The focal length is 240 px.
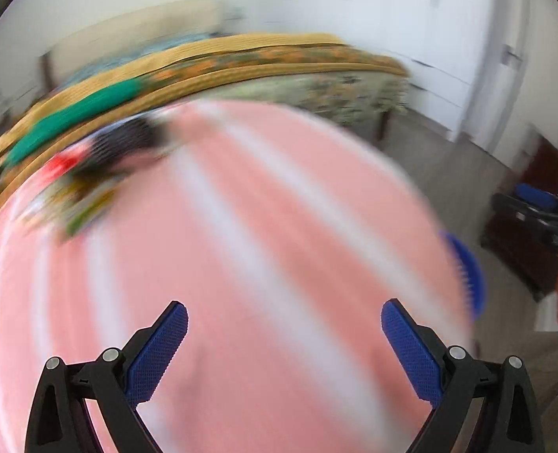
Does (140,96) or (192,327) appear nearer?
(192,327)

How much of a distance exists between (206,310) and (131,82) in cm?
51.9

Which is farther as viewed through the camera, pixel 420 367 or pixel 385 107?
pixel 385 107

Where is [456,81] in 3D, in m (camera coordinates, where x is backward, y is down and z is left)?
(-1.147, -1.081, -1.268)

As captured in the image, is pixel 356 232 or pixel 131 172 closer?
pixel 356 232

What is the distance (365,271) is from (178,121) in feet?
1.119

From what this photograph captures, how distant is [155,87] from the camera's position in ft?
1.394

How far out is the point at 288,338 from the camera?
0.416ft

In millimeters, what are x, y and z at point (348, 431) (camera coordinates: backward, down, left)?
(-88, 107, -35)

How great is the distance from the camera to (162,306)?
13.6cm

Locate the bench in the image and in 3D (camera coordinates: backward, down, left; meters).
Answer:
[270,250], at (-0.169, 0.017, 0.006)

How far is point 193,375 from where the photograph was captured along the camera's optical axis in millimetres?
108

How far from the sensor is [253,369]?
113mm

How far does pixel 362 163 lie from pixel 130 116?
18.53 inches

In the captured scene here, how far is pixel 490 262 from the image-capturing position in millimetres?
718

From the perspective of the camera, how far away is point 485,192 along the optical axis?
3.400ft

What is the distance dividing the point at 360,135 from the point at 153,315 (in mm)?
1436

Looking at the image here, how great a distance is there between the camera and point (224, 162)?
245 mm
